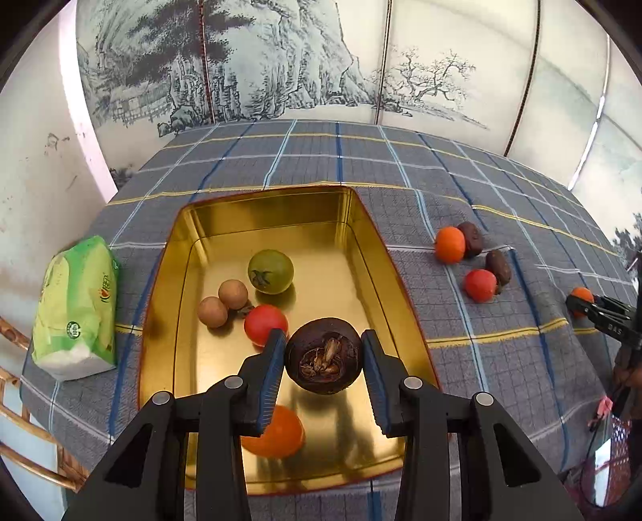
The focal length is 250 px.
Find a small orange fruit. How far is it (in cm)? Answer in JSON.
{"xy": [449, 241], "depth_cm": 22.0}
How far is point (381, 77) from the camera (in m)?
0.524
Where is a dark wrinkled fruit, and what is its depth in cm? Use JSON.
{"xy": [324, 353], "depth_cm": 10.4}
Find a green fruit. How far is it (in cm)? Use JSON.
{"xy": [271, 270], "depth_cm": 18.8}
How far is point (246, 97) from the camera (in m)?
0.550
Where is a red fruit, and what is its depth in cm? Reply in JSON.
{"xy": [480, 283], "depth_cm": 19.9}
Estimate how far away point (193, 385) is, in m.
0.154
